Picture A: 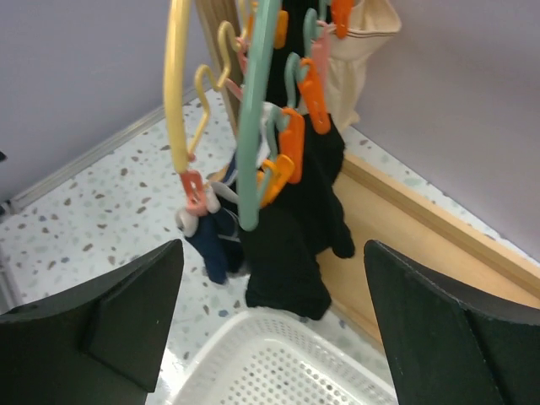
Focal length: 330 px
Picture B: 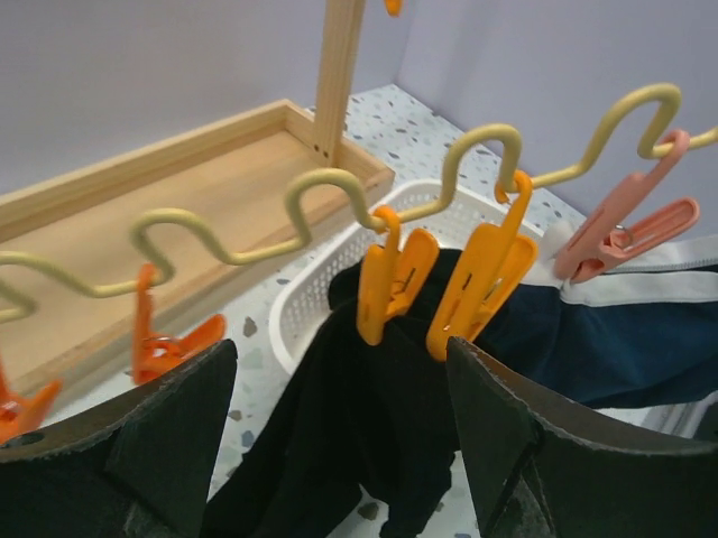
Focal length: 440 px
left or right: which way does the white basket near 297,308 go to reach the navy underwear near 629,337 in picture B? right
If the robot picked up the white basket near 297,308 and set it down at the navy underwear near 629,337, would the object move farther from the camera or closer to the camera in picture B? closer
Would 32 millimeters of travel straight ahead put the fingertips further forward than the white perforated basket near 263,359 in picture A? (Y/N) N.
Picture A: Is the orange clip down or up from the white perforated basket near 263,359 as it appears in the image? up
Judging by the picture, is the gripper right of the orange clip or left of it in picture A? left
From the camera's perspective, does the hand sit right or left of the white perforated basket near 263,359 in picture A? right
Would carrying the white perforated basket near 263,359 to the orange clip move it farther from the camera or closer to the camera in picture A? closer
